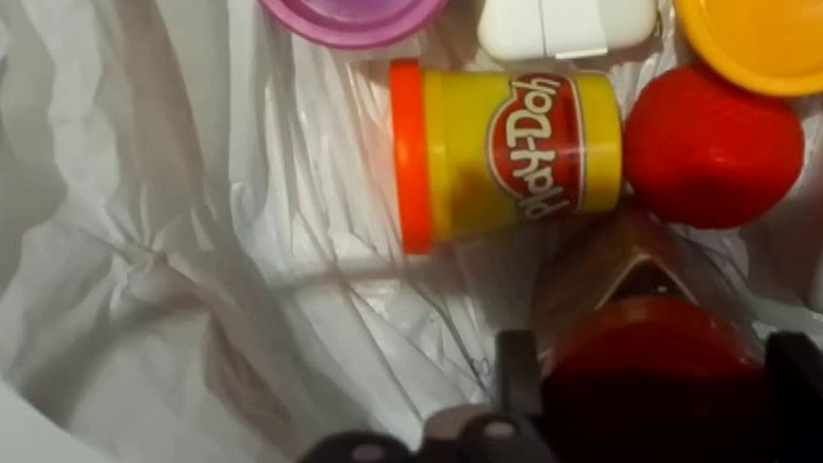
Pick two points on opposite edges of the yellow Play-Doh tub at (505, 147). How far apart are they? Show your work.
Physical size ~ 5.5 cm
Edge pixels: (393, 159), (621, 146)
Apparent size = sqrt((621 - 393)**2 + (159 - 146)**2) = 228 px
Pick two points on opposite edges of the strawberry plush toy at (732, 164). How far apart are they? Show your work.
Physical size ~ 4.3 cm
Edge pixels: (628, 119), (789, 189)
Apparent size = sqrt((789 - 628)**2 + (189 - 119)**2) = 176 px
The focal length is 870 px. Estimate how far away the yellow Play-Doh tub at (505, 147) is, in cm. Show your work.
Distance from the camera = focal length * physical size / apparent size = 870 * 5.5 / 228 = 21.0 cm
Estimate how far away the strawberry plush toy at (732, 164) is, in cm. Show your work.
Distance from the camera = focal length * physical size / apparent size = 870 * 4.3 / 176 = 21.3 cm
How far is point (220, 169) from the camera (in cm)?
22.4
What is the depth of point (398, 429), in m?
0.253
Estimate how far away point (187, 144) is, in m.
0.207
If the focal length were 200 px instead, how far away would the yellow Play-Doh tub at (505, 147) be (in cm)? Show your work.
Distance from the camera = focal length * physical size / apparent size = 200 * 5.5 / 228 = 4.8 cm
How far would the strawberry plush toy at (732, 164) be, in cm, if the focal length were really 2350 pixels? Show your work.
Distance from the camera = focal length * physical size / apparent size = 2350 * 4.3 / 176 = 57.4 cm
